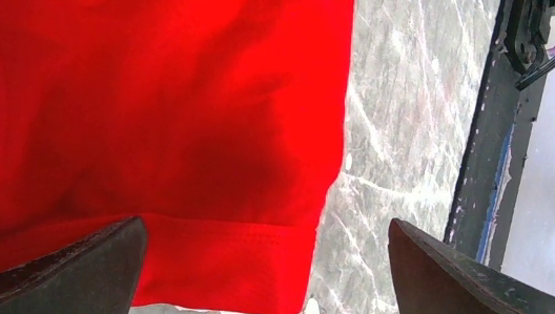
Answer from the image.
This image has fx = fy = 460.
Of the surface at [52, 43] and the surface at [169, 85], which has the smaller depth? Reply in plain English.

It's the surface at [52, 43].

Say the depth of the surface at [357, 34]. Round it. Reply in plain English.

Roughly 24 cm from the viewpoint.

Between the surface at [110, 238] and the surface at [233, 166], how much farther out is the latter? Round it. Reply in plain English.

Approximately 5 cm.

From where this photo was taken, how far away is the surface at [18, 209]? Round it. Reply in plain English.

12 cm.

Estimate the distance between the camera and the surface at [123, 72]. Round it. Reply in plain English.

It's about 14 cm away.

